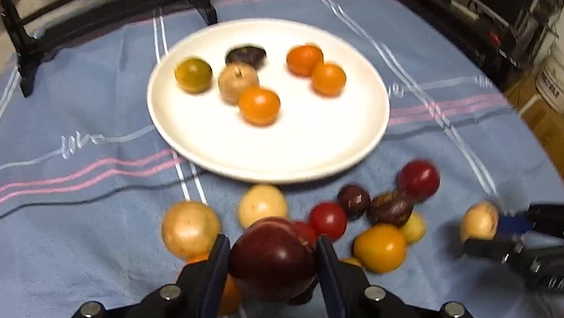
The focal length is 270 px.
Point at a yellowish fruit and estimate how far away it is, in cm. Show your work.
Position in the image: (262, 200)
Endpoints: (238, 210), (284, 197)
Size in the image = sqrt((284 - 238)^2 + (210 - 197)^2) = 48 px
True size: about 3.6 cm
Distance = focal length * true size / size in the image = 270 * 3.6 / 48 = 20.2 cm
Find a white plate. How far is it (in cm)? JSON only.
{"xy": [317, 136], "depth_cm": 26.6}
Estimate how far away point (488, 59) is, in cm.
72.0
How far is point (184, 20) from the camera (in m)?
0.403
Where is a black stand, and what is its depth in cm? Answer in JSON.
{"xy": [67, 34], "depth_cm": 33.0}
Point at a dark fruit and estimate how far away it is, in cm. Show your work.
Position in the image: (354, 199)
Endpoints: (345, 185), (363, 213)
Size in the image = sqrt((363 - 345)^2 + (213 - 185)^2) = 33 px
True size: about 2.7 cm
Distance = focal length * true size / size in the image = 270 * 2.7 / 33 = 22.1 cm
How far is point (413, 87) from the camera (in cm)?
32.6
